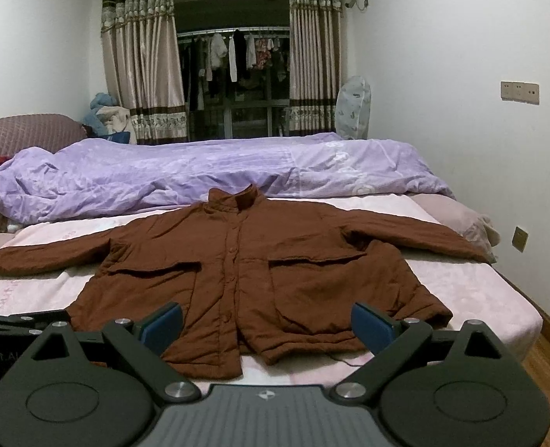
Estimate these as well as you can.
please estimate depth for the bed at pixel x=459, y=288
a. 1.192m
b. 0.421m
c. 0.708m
b
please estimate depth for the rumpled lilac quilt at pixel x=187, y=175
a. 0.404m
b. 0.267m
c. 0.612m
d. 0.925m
d
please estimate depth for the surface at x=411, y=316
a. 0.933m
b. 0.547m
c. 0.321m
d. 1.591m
c
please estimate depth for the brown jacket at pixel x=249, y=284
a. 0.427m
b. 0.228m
a
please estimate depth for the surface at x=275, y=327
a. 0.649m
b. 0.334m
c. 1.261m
b
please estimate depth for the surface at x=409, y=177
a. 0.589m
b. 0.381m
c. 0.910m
c
